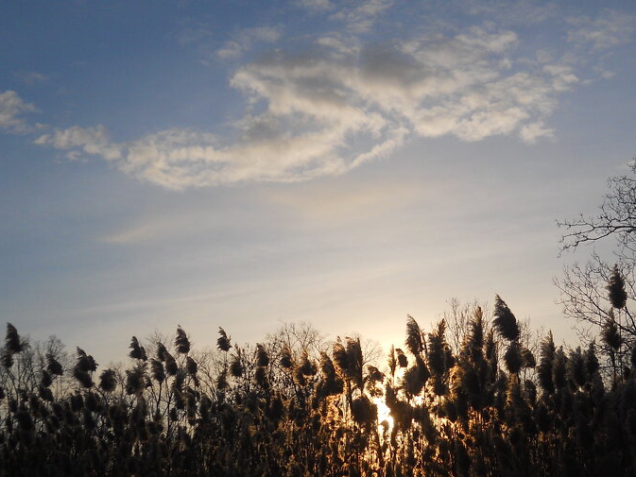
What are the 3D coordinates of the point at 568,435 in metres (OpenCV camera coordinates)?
(2.89, 2.28, 6.92)

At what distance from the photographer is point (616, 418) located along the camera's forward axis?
575 centimetres

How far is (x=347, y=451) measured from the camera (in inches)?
329

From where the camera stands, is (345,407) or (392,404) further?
(345,407)

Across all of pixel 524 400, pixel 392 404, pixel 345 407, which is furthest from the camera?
pixel 345 407

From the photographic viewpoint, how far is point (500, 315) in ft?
25.6

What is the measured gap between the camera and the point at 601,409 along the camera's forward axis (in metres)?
6.62

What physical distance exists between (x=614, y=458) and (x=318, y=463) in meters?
3.88

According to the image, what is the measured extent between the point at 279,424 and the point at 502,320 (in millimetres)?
4692

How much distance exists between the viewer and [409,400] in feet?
25.7

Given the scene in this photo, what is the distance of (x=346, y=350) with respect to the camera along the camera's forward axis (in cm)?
826

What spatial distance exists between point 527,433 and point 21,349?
1023 cm

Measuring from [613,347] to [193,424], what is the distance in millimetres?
7524

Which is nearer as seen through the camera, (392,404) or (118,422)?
(392,404)

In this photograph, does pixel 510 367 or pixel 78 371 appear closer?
pixel 510 367

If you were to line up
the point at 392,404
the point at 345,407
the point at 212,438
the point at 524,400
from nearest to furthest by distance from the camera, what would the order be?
the point at 524,400 → the point at 392,404 → the point at 345,407 → the point at 212,438

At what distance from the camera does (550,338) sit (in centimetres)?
784

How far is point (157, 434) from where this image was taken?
1137 cm

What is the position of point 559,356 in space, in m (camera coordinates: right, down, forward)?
(3.05, 1.49, 7.59)

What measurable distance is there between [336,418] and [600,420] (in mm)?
4024

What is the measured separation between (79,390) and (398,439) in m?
7.16

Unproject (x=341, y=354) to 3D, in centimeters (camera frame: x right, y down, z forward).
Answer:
(32, 155, 825)

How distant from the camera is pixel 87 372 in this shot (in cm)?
1201
